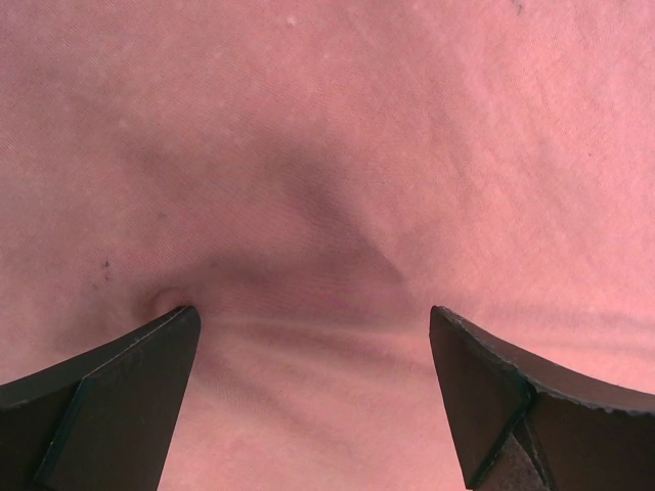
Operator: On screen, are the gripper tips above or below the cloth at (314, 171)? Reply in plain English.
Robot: In the shot, the gripper tips are below the cloth at (314, 171).
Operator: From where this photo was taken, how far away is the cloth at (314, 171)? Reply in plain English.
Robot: 14.6 cm or so.
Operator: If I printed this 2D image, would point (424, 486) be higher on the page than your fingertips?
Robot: No.
